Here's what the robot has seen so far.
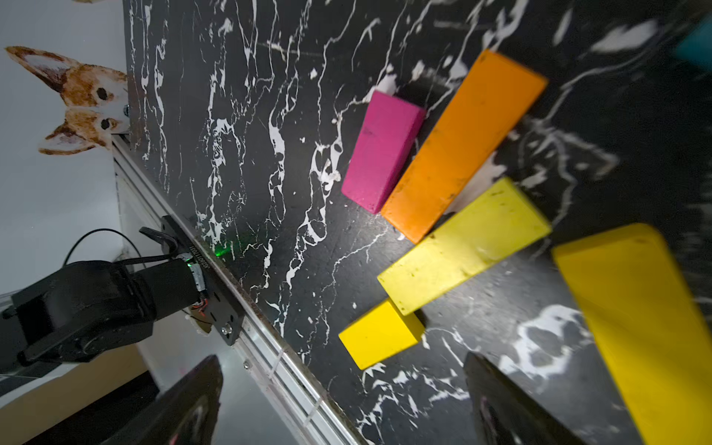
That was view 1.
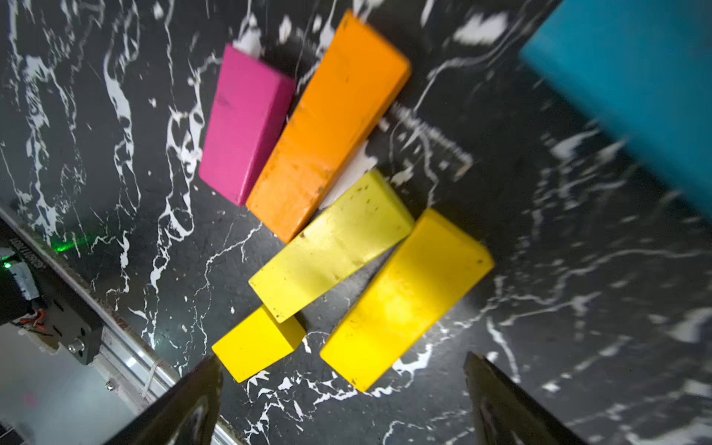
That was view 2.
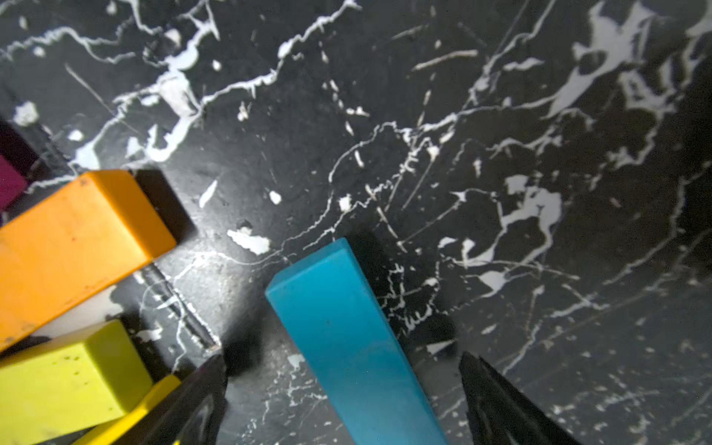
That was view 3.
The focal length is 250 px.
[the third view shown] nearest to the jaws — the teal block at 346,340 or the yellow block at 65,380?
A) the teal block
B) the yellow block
A
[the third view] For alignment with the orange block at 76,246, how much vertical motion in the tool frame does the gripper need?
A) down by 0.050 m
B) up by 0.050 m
B
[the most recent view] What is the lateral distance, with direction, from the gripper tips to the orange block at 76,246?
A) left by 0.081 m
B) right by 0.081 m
A
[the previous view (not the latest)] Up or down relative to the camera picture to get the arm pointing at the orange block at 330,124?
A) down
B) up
B
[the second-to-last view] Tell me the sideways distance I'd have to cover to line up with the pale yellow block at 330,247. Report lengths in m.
Left by 0.008 m
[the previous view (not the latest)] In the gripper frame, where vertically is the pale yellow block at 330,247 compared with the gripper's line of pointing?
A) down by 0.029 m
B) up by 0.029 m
B
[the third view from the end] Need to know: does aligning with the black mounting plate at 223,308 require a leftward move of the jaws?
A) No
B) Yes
B
